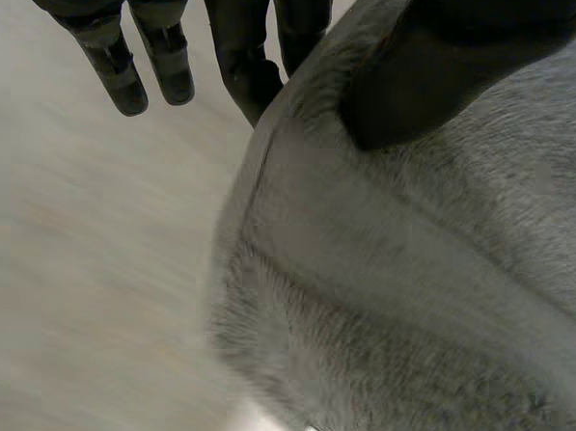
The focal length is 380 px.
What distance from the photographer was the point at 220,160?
0.607 m

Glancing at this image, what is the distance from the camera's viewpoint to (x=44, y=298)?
1.682 ft

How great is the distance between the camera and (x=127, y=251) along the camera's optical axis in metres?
0.551

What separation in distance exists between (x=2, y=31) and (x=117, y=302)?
0.406m

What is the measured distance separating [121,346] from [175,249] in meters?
0.156

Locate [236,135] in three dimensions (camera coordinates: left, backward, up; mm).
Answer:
(84, -619, 131)

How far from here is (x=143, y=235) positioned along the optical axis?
560 mm

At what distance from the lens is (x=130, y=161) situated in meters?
0.561

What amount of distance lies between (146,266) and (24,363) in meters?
0.195

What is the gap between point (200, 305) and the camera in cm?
58.1

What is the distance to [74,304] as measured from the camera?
52.4 centimetres

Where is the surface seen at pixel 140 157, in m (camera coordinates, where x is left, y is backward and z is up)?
(0.221, -0.566, 0.087)

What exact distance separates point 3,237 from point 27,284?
0.231ft

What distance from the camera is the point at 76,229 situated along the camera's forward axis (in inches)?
20.88

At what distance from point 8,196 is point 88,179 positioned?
0.328ft

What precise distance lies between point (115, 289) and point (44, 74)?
320mm

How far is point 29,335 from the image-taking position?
1.655 ft

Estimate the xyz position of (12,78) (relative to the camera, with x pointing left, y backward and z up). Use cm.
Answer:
(37.9, -51.6, 18.9)

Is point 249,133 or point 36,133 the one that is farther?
point 249,133
